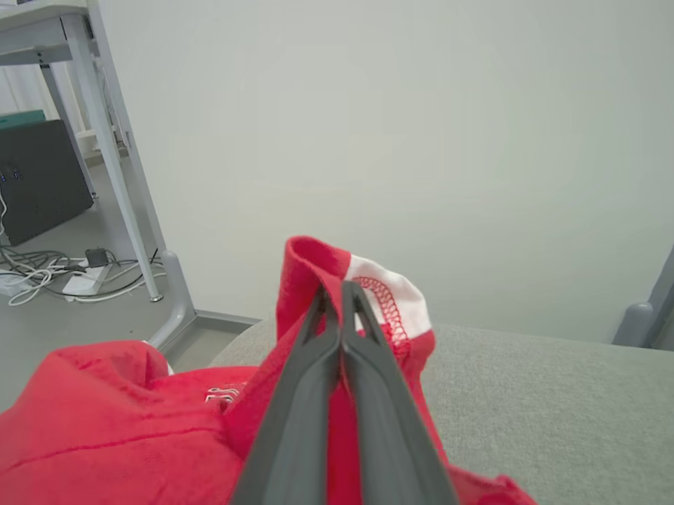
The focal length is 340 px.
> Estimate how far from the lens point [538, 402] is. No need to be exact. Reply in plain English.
I'd estimate 25 centimeters.
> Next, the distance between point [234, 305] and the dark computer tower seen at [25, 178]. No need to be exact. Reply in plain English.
~134 centimeters
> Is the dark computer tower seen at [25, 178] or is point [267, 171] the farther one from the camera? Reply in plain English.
Farther: the dark computer tower seen at [25, 178]
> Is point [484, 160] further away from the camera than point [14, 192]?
no
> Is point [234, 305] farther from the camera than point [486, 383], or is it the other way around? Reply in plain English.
Point [234, 305] is deeper.
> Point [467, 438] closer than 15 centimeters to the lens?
no
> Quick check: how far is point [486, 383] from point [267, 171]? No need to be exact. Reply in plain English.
I'd say 53 centimeters.
